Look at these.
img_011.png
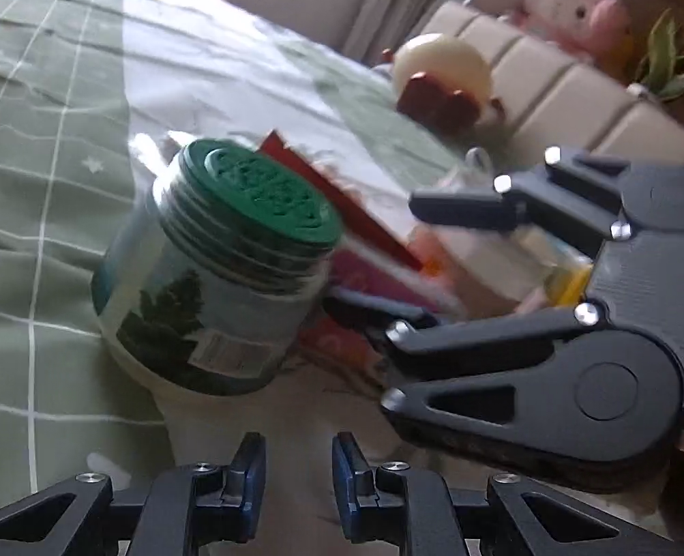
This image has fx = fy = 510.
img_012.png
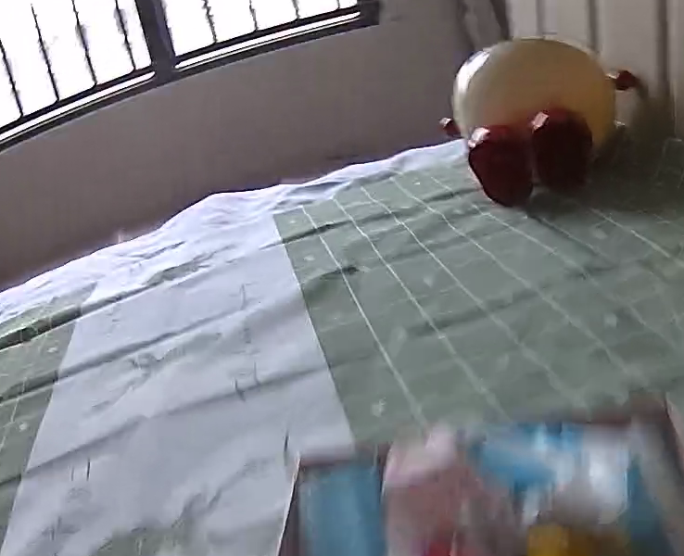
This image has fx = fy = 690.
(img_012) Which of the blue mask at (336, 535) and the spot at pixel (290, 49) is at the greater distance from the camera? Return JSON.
{"answer": "spot at pixel (290, 49)"}

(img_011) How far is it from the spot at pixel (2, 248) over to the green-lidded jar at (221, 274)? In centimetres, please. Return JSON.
{"answer_cm": 10.7}

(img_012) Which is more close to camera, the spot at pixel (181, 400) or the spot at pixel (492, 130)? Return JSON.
{"answer": "spot at pixel (181, 400)"}

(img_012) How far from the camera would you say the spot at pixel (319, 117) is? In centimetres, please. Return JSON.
{"answer_cm": 208.2}

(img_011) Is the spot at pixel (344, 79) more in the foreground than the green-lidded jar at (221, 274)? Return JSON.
{"answer": false}

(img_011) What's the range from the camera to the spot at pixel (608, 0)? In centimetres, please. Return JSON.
{"answer_cm": 114.7}

